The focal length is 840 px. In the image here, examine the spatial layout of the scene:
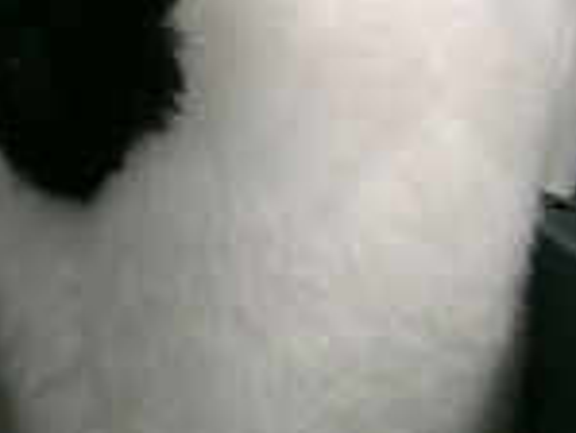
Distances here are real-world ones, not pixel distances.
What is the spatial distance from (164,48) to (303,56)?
0.043ft

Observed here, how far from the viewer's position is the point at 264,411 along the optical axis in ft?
0.255

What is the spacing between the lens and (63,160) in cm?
7.6

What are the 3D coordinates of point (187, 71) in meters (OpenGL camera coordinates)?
(-0.009, 0.013, -0.076)

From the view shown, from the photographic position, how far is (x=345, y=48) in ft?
0.262

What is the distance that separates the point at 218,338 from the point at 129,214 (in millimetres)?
14

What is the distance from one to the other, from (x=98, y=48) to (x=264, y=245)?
0.076ft

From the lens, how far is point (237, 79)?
0.252 ft

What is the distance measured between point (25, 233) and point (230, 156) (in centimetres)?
2.2

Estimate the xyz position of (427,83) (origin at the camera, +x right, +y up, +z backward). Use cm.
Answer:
(1.3, 1.3, -8.2)

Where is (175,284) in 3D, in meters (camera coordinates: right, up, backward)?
(-0.011, -0.006, -0.077)

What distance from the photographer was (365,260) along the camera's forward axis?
7.9 cm

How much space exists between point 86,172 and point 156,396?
22 millimetres

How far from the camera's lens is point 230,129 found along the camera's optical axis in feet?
0.251

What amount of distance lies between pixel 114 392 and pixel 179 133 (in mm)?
25

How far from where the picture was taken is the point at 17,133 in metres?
0.075

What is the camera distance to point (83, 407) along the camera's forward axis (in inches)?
3.14

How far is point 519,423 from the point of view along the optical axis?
9.3 centimetres
